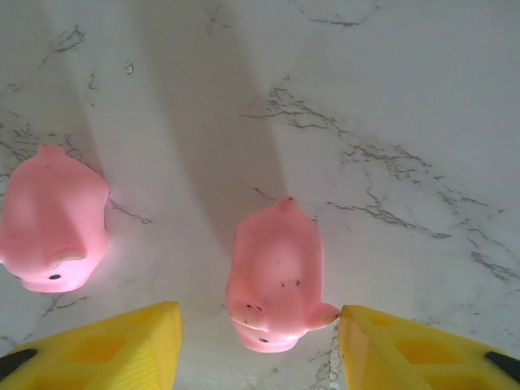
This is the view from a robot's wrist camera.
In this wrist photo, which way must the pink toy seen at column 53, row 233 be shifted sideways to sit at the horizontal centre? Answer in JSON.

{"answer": "right"}

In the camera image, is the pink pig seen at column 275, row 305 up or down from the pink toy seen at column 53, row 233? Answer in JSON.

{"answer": "down"}

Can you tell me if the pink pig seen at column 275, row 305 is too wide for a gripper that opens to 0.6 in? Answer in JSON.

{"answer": true}

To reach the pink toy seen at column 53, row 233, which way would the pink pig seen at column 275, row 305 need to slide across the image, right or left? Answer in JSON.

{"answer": "left"}

